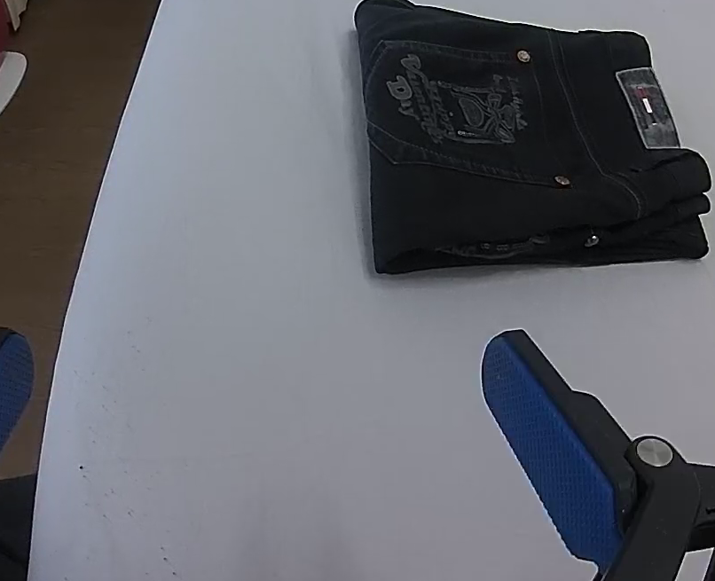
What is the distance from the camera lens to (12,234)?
3.713 feet

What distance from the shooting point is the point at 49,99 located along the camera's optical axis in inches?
53.89

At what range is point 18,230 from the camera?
1.14m

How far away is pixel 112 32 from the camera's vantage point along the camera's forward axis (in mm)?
1561

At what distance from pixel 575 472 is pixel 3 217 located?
4.612ft

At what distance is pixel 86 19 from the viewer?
1.59m

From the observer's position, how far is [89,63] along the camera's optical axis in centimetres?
146.8

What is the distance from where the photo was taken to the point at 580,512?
3.10 inches

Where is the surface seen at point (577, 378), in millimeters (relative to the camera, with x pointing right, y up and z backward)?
(126, -53, -297)

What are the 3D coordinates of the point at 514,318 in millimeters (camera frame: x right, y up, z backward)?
(92, -19, -315)

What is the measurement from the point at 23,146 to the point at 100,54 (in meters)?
0.44

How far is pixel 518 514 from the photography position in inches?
9.83

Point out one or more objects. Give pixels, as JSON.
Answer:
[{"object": "folded pants", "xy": [522, 139]}, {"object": "bed", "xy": [274, 494]}]
